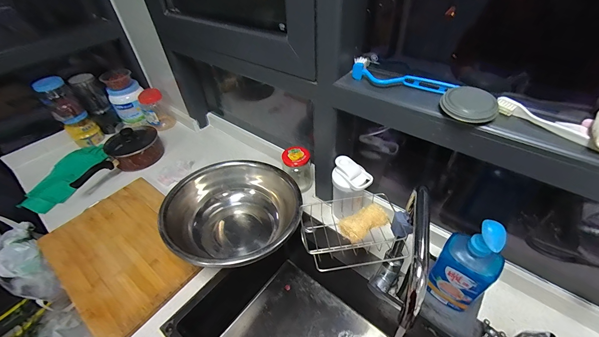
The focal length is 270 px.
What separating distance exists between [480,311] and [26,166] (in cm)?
152.8

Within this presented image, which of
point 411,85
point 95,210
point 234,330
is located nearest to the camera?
point 411,85

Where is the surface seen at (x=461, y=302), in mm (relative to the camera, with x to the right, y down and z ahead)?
(322, 267, 537)

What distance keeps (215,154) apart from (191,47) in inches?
15.31

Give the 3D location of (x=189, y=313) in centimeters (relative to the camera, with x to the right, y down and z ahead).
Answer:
(-25.0, 33.0, 61.4)

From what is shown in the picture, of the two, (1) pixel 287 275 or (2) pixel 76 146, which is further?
(2) pixel 76 146

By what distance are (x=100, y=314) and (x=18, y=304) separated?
966mm

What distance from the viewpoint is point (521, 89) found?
0.67 metres

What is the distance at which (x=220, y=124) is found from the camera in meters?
1.12

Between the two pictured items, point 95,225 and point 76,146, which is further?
point 76,146

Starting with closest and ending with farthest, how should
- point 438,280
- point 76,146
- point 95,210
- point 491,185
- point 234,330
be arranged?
point 438,280
point 491,185
point 234,330
point 95,210
point 76,146

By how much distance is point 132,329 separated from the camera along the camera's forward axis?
22.62 inches

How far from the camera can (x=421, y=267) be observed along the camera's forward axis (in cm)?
31.2

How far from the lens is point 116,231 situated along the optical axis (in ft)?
2.47

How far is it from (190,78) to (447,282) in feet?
3.34

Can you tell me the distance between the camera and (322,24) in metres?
0.49

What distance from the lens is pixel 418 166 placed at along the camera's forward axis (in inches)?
34.09

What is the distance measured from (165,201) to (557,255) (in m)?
0.79

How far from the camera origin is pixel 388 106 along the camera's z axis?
22.62 inches

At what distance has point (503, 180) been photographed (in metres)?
0.64

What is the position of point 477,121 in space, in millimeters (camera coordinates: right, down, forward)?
(270, -72, 409)

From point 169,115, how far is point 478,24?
1.20 m

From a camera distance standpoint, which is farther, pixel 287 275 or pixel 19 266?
pixel 19 266
